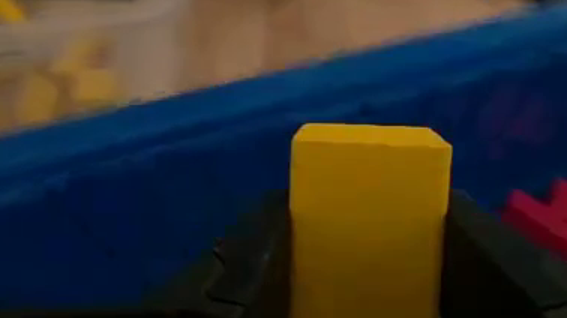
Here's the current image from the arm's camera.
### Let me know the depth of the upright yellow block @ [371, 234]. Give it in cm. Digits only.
9.0

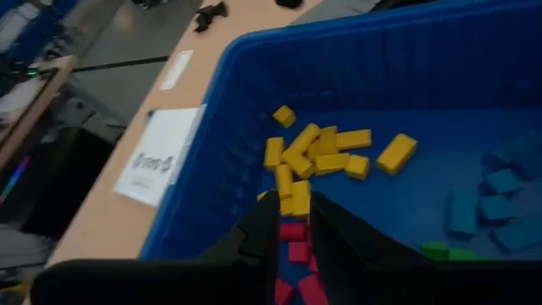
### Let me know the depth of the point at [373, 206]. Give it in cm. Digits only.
44.9

